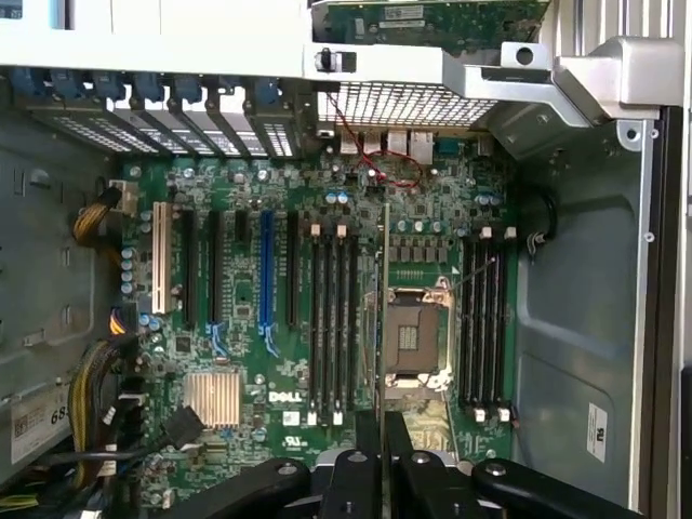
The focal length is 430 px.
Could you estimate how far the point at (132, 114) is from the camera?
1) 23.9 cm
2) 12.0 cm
1
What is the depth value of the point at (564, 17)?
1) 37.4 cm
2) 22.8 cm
1
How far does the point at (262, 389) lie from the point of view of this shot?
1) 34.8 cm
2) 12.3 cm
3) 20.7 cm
1
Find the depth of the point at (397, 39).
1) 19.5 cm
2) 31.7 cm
2
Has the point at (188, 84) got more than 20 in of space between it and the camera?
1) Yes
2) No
2
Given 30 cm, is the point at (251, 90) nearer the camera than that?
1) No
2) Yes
2
